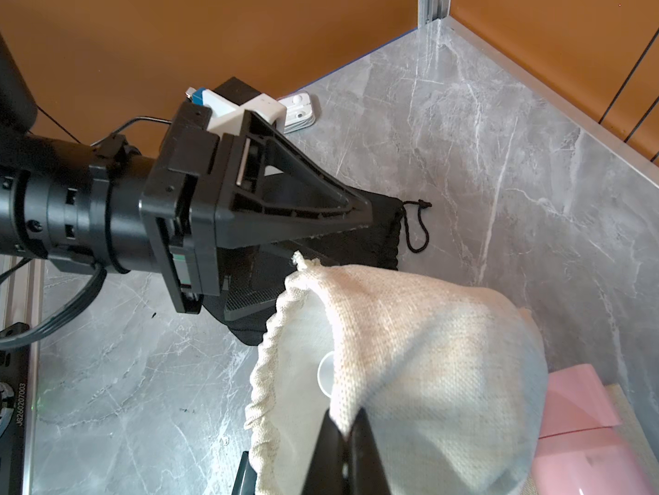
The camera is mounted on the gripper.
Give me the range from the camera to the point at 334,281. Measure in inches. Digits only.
3.9
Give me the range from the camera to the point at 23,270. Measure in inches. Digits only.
18.0
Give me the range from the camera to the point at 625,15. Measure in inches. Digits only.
12.2
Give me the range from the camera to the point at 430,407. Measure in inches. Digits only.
3.6
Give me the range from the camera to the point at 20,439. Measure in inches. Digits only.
13.6
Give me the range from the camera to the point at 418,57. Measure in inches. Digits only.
19.0
